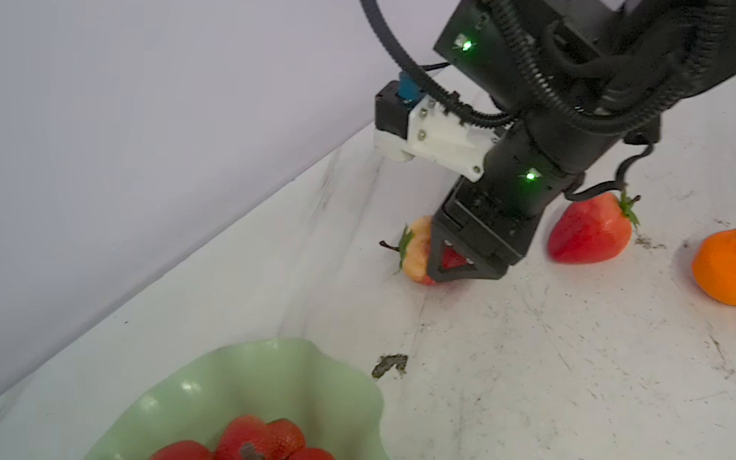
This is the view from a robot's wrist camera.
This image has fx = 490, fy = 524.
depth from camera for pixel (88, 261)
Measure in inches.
21.8 in.
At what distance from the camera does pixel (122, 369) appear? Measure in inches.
19.5 in.
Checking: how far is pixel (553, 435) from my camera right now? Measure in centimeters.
33.1 cm.
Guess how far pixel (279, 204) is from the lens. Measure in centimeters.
60.0 cm.
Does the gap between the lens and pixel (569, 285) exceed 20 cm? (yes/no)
Yes.
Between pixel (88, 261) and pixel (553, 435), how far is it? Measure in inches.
18.6 in.
